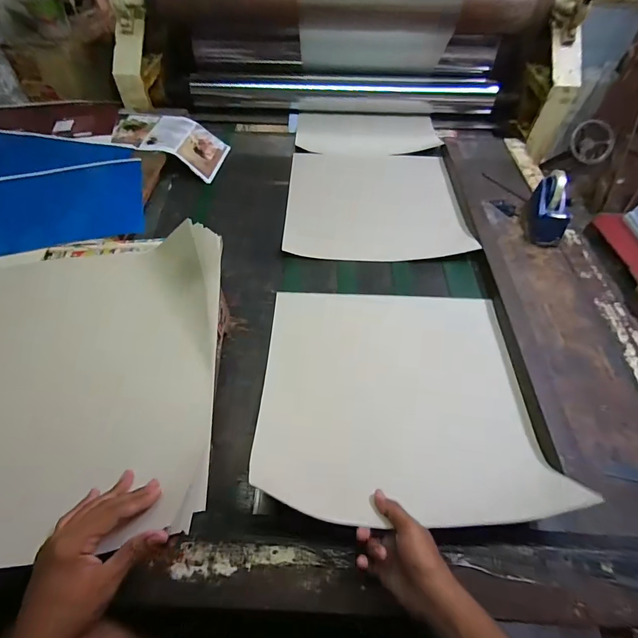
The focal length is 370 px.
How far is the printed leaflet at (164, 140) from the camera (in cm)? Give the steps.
Opposite edges: (81, 138), (211, 182)
True size ≈ 39.3 cm
Apparent size = √((211 − 81)² + (182 − 138)²) = 137 px
Distance = focal length × true size ÷ apparent size = 370 × 39.3 ÷ 137 = 106.1 cm
